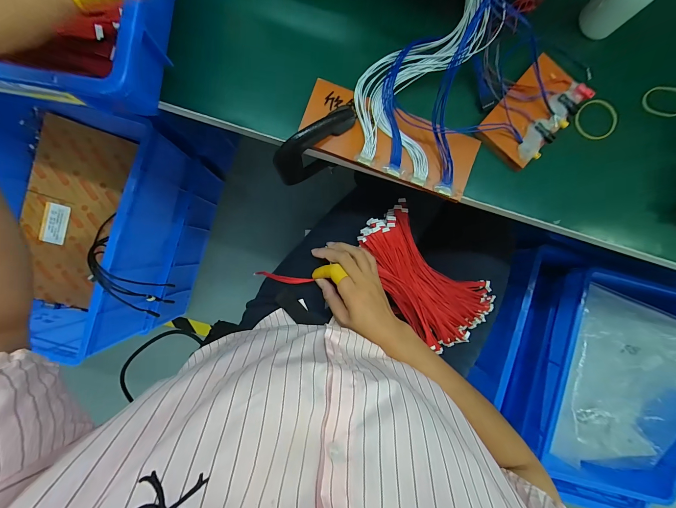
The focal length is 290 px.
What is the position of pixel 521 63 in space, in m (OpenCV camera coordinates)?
(0.210, -0.217, 0.329)

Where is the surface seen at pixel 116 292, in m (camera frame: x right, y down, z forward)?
(-0.483, 0.084, 0.628)

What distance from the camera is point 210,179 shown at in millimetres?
909

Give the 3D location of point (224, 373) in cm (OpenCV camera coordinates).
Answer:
(-10.7, 11.2, 27.0)

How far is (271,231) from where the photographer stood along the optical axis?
1.013 metres

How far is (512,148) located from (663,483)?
81.1cm

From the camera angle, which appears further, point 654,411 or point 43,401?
point 654,411

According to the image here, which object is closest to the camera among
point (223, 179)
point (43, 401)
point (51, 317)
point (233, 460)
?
point (233, 460)

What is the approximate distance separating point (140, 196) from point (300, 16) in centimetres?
49.0

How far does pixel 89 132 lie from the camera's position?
71.5 cm

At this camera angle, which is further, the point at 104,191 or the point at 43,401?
the point at 104,191

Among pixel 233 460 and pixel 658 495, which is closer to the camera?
pixel 233 460

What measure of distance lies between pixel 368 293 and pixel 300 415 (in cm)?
19.5

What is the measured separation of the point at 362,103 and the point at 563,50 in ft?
0.886

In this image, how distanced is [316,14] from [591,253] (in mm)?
662

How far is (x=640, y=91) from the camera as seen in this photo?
346 mm

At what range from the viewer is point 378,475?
213mm

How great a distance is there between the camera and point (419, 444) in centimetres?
23.1

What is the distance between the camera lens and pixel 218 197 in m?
1.005

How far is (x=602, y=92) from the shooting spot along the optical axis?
1.151ft

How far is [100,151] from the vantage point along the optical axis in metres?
0.725

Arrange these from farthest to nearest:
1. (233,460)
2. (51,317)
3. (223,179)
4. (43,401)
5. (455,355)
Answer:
(223,179) → (51,317) → (455,355) → (43,401) → (233,460)

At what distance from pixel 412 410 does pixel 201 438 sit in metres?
0.170
